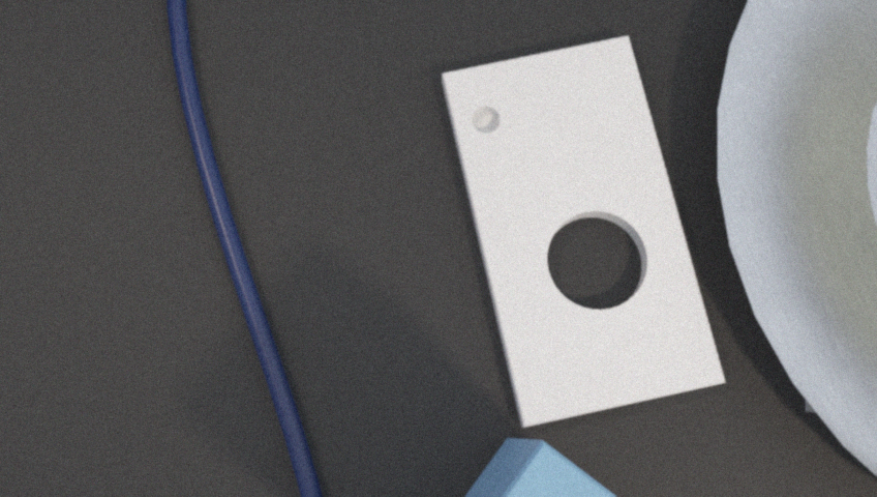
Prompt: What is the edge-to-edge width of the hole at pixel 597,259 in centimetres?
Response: roughly 3.2 centimetres

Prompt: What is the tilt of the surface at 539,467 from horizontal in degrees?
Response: roughly 0 degrees

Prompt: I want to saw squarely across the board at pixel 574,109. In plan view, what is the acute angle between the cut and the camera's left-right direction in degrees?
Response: roughly 12 degrees

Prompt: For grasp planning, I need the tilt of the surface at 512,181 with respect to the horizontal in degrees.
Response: roughly 0 degrees

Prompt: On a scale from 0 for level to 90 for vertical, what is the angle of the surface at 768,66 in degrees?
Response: roughly 16 degrees

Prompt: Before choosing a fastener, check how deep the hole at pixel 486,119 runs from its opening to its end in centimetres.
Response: roughly 0.4 centimetres

